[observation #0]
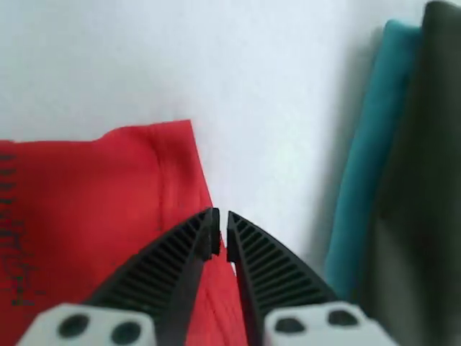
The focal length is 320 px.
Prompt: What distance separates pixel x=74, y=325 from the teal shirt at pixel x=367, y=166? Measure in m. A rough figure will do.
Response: 0.12 m.

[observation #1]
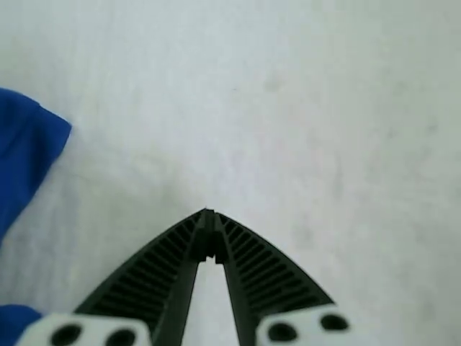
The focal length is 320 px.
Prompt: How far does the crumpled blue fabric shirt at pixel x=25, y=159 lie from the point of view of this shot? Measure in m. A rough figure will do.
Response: 0.14 m.

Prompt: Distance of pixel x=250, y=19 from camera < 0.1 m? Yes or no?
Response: No.

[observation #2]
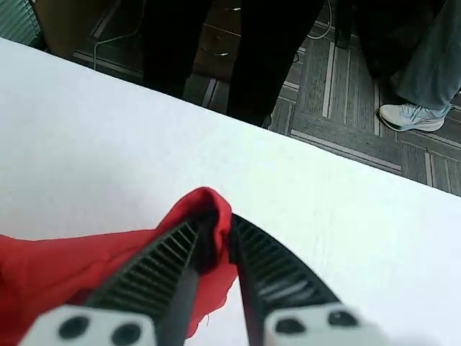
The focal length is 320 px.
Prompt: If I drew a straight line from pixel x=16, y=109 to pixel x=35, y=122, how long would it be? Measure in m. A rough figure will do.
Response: 0.02 m.

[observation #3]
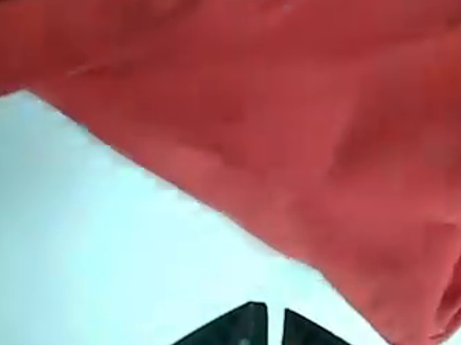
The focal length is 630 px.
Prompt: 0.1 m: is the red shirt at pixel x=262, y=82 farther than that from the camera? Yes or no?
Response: Yes.

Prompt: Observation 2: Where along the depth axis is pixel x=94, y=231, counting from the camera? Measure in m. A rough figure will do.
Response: 0.25 m.

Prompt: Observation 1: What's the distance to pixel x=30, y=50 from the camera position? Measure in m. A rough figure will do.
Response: 0.17 m.

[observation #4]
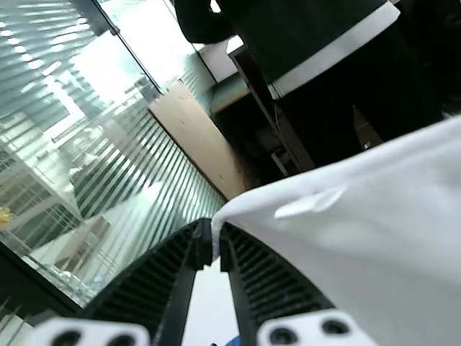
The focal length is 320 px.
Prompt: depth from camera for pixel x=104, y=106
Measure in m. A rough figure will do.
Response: 1.37 m.

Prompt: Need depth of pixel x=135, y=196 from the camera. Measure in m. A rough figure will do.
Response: 1.26 m.

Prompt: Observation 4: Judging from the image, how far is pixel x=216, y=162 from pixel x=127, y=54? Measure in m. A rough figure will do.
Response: 0.77 m.

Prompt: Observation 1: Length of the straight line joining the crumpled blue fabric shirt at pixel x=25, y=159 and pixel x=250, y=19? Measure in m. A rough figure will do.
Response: 0.13 m.

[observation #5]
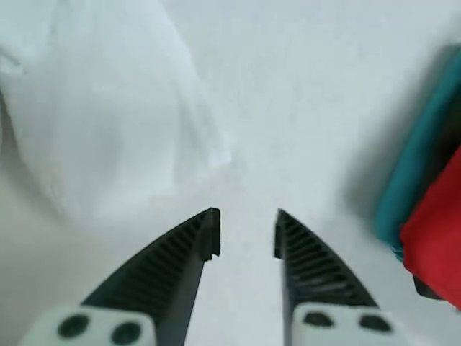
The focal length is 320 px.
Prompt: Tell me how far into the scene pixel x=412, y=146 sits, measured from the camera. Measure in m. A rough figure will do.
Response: 0.20 m.

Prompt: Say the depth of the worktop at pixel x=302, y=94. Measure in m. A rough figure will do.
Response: 0.20 m.

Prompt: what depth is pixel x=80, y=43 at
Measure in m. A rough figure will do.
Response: 0.19 m.

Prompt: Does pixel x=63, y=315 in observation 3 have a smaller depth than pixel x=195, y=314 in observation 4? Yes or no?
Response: Yes.

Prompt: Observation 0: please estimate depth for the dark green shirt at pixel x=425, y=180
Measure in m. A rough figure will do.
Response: 0.12 m.

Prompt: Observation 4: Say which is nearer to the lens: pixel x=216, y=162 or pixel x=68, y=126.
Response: Pixel x=68, y=126.

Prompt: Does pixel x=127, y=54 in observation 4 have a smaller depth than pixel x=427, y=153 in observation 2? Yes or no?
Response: No.

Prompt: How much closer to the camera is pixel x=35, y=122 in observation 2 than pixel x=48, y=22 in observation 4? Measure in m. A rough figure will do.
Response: 1.04 m.

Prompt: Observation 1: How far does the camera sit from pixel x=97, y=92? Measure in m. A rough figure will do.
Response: 0.17 m.

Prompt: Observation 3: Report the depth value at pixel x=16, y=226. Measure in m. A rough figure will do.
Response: 0.22 m.

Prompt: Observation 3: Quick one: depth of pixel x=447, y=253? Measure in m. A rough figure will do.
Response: 0.19 m.

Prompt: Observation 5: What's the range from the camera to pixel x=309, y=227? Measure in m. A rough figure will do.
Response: 0.20 m.

